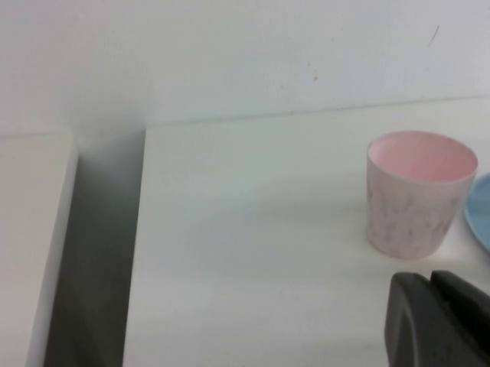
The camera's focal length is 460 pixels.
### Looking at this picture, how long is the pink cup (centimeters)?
I'd say 9.9 centimeters.

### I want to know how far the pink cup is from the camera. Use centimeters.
Looks like 31.6 centimeters.

